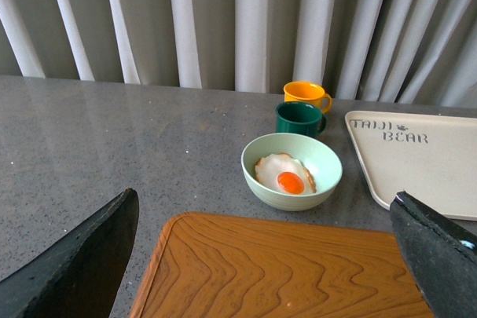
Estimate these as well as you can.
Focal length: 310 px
<question>How much must you move, and which ways, to put your fingers on the wooden board seen at (217, 266)? Answer in a sentence.</question>
<answer>It needs 2.6 centimeters to the left, 21.3 centimeters down and 13.5 centimeters forward.</answer>
